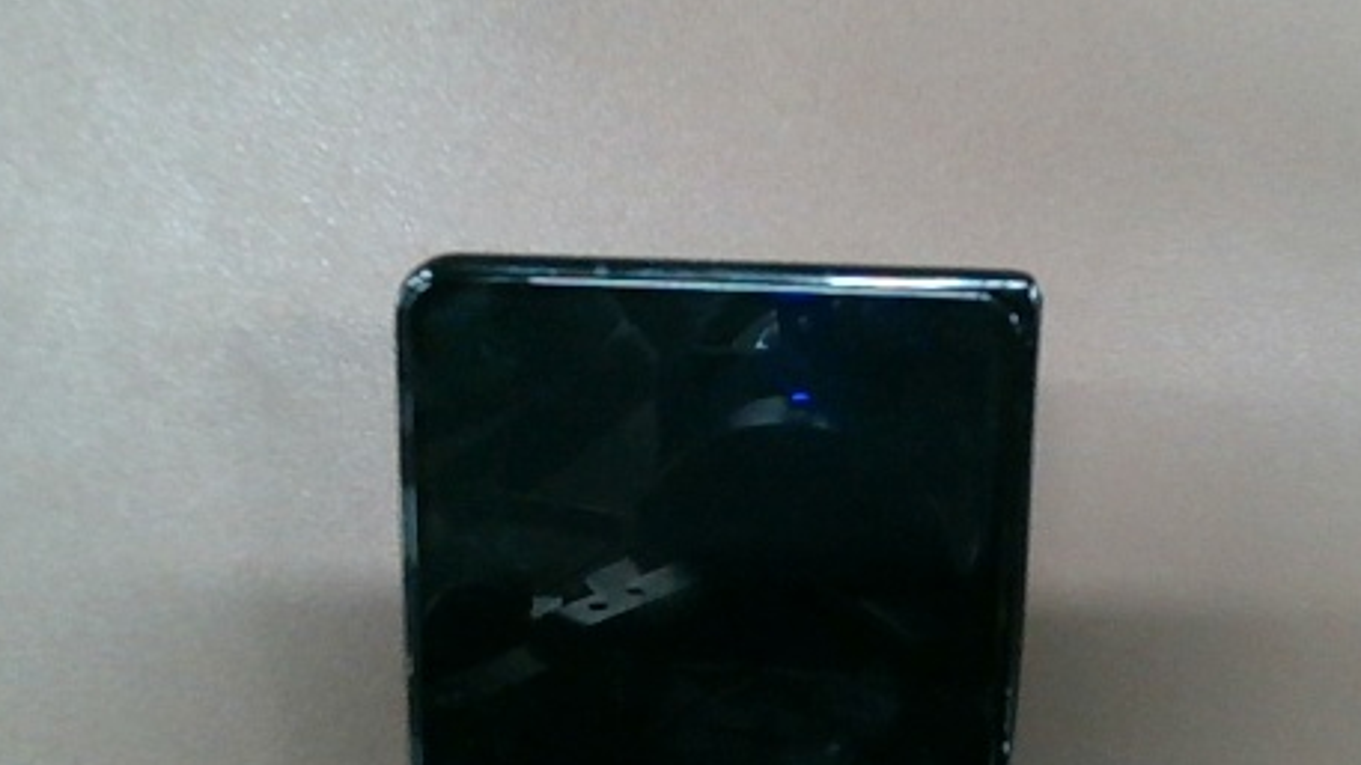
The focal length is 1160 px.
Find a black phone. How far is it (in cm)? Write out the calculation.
Position in the image: (719, 495)
Endpoints: (413, 680), (1015, 697)
Size in pixels = √((1015 − 413)² + (697 − 680)²) = 602 px
Real size ≈ 6.8 cm
Depth = focal length × real size ÷ size in pixels = 1160 × 6.8 ÷ 602 = 13.1 cm
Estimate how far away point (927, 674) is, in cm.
12.6
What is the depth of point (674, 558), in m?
0.127
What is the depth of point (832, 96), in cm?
17.3
